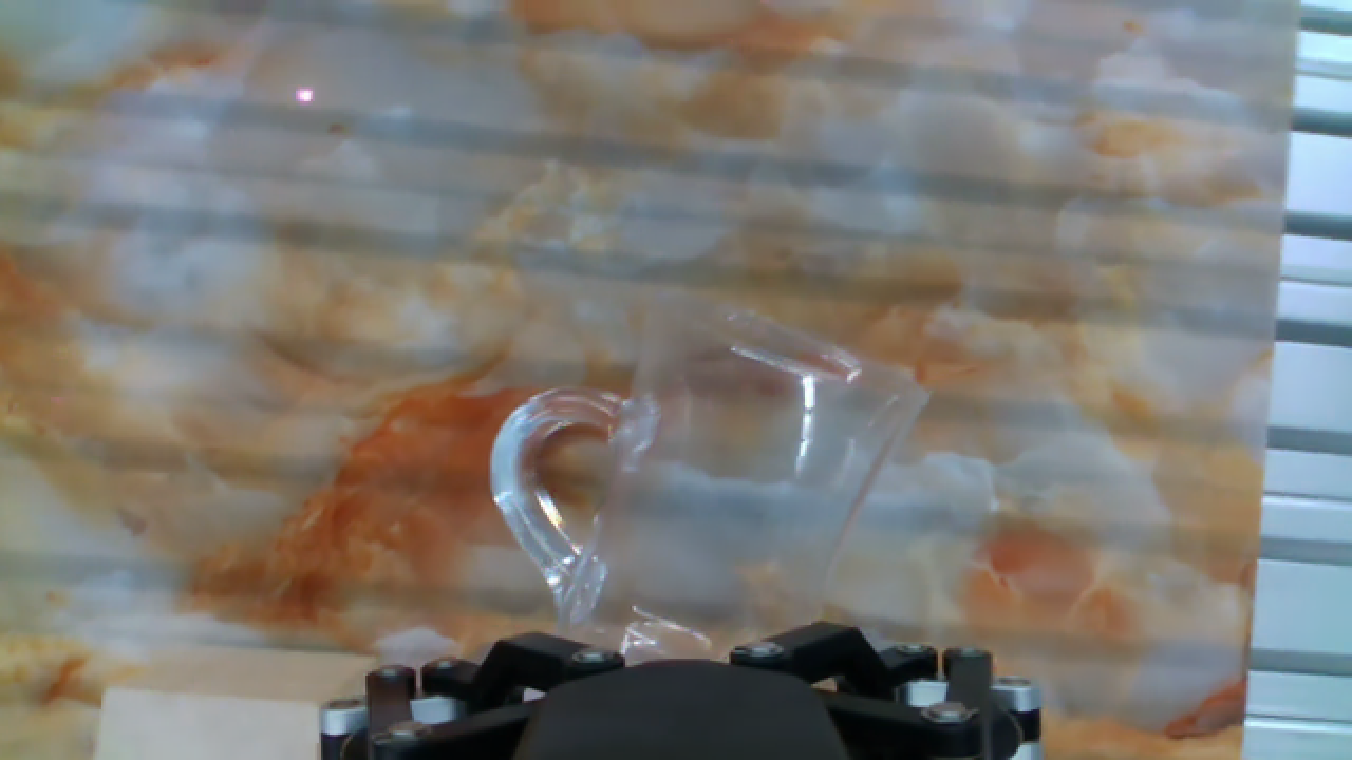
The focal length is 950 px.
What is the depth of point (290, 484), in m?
0.327
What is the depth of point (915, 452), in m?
0.341
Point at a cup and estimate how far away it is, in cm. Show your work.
Location: (757, 423)
Endpoints: (532, 402), (836, 554)
Size in pixels = √((836 - 532)² + (554 - 402)²) = 340 px
True size ≈ 12.0 cm
Depth = focal length · true size / size in pixels = 950 · 12.0 / 340 = 33.5 cm
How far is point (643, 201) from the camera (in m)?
0.341
